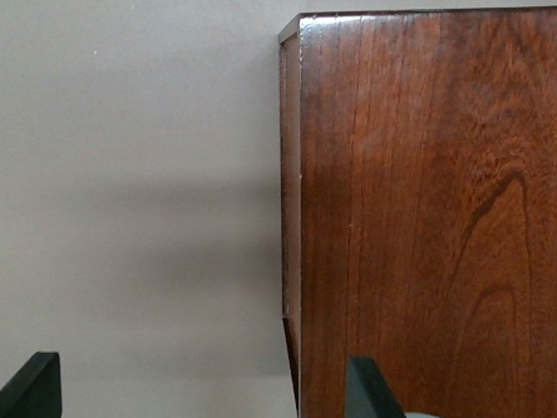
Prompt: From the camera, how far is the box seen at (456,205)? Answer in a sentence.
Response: From where the picture was taken, the box seen at (456,205) is about 36.0 centimeters away.

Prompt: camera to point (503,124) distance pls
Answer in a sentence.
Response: Point (503,124) sits 34.7 centimeters from the camera.

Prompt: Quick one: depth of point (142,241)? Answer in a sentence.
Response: Point (142,241) lies at roughly 56.1 centimeters from the camera.

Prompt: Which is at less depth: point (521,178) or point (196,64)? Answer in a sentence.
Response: Out of point (521,178) and point (196,64), closest to the camera is point (521,178).

